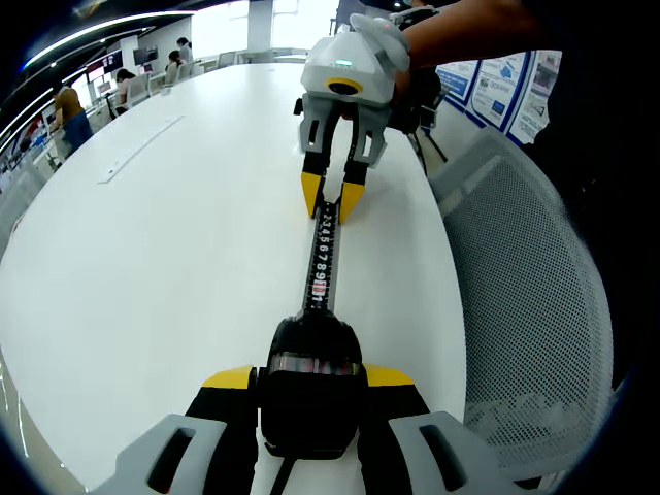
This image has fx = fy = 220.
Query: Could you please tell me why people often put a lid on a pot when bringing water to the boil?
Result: A lid keeps heat in, so the water boils sooner and less energy is used.
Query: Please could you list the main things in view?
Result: Tape measure, two grippers, white table, mesh chair, people, wall posters
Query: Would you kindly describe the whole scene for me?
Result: A gripper at the bottom of the view holds a black tape measure, while a second gripper, with an arm behind it, holds the end of the extended tape. They are above a large white table with a grey mesh chair beside it. In the background there are people, more chairs and bright windows.
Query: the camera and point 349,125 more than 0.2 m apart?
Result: Yes
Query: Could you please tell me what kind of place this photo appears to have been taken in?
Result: It appears to be an indoor office or lab-like workspace with people in the background.
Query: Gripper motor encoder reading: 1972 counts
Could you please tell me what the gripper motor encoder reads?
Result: 1972 counts
